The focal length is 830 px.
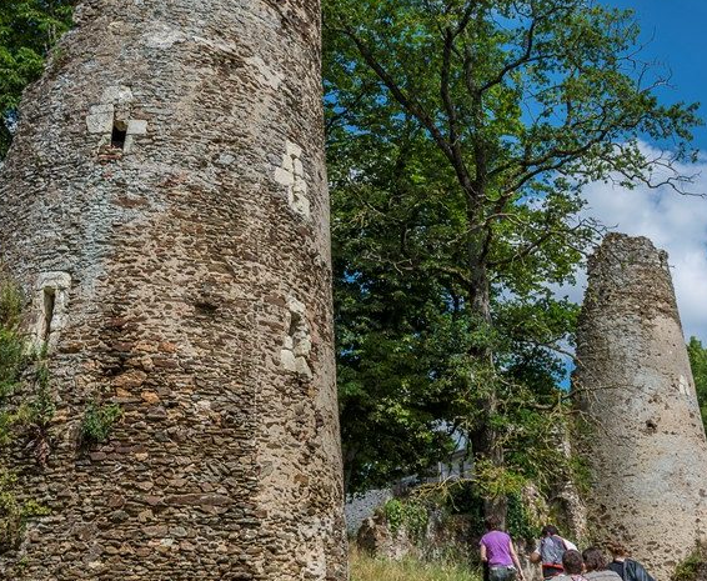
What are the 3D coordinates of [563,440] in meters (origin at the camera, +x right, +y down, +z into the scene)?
(4.09, 2.91, 16.25)

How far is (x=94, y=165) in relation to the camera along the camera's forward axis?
26.0 ft

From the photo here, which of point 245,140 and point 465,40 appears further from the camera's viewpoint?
point 465,40

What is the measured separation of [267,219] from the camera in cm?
820

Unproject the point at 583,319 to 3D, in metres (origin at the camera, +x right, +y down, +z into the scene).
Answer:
(5.00, 0.62, 18.09)

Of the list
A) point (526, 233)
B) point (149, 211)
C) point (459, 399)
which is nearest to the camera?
point (149, 211)

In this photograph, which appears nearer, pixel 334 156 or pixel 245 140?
pixel 245 140

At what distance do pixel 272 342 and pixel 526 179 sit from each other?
10.4 meters

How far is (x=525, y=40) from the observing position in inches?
657

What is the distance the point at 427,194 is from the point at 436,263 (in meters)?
1.63

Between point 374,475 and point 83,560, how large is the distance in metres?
11.5

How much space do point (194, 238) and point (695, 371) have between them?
34.3 meters

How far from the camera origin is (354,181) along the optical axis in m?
17.9

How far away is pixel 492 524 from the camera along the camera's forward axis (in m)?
10.4

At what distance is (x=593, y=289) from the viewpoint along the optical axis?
18.1m

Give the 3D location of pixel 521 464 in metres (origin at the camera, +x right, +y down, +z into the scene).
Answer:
(3.05, 3.15, 15.15)

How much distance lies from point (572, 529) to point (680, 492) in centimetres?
214

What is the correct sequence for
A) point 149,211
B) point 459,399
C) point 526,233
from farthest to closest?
point 526,233 > point 459,399 > point 149,211

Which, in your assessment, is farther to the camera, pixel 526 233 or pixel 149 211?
pixel 526 233

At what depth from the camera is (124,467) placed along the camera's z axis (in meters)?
6.75

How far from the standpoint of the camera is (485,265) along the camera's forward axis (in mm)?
16507

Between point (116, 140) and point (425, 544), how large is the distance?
10438mm

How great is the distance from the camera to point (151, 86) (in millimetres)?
8224
